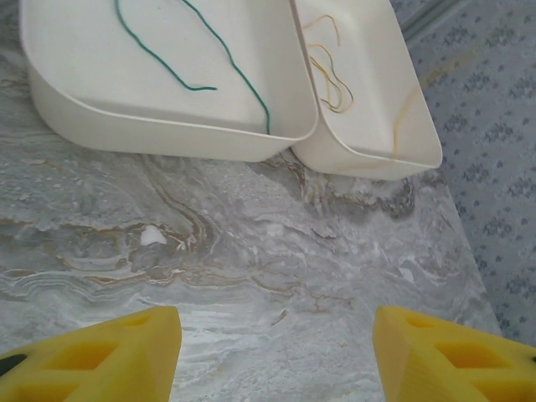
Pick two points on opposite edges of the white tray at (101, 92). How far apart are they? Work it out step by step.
Actual size ≈ 25.3 cm
Opposite edges: (30, 80), (310, 80)
Size in pixels = 310 − 30 = 280 px
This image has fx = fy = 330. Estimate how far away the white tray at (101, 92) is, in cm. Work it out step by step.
Distance from the camera = focal length × actual size ÷ size in pixels = 330 × 25.3 ÷ 280 = 29.8 cm
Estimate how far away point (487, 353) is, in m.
0.07
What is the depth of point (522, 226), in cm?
60.9
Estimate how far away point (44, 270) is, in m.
0.23
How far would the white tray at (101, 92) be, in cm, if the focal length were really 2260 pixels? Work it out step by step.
Distance from the camera = focal length × actual size ÷ size in pixels = 2260 × 25.3 ÷ 280 = 204.2 cm
